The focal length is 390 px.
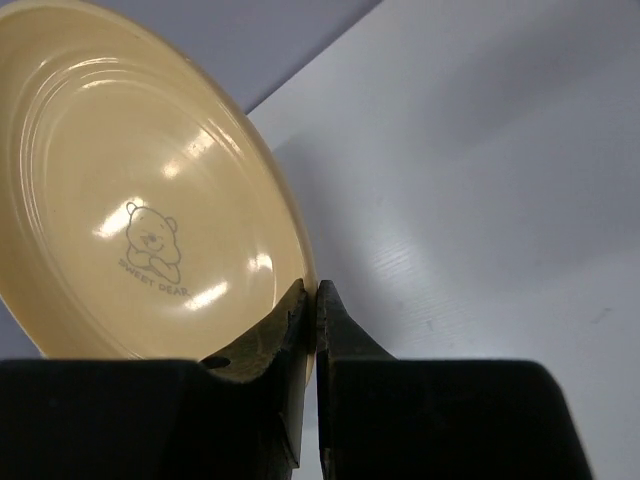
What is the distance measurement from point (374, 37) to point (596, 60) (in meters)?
0.21

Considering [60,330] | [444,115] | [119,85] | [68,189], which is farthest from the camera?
[444,115]

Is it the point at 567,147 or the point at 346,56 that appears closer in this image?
the point at 567,147

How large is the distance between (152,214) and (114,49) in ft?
0.21

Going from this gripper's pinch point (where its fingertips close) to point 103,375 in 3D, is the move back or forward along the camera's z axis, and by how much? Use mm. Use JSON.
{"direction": "back", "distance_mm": 116}

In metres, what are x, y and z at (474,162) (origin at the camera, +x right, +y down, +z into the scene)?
(0.137, -0.071, 0.367)

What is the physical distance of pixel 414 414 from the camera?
0.101 feet

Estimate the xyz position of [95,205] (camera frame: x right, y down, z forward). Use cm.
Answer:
(-10.8, -1.5, 18.0)

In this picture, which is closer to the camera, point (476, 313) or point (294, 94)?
point (476, 313)

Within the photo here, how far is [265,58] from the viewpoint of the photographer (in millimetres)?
425

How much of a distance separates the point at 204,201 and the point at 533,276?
30.6 centimetres

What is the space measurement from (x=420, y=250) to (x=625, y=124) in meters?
0.20

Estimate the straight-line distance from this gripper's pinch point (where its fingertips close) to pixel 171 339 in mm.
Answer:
88

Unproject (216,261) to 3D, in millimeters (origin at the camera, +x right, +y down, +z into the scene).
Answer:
(-48, 10, 169)

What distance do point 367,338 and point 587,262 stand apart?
318mm

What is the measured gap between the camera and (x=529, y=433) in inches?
1.17

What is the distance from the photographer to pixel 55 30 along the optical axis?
14.1 cm

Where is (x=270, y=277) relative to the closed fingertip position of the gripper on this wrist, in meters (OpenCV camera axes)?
(-0.018, -0.002, 0.013)

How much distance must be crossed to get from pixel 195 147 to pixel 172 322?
0.284 feet

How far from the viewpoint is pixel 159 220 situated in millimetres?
171

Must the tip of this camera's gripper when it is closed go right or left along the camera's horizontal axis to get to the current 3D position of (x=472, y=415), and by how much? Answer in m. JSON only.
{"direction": "right", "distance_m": 0.017}

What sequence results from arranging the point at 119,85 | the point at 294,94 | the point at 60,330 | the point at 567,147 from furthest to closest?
the point at 294,94, the point at 567,147, the point at 60,330, the point at 119,85

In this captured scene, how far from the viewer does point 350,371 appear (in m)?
0.03

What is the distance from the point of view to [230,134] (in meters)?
0.14

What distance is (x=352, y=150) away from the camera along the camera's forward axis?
17.07 inches

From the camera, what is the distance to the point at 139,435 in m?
0.03
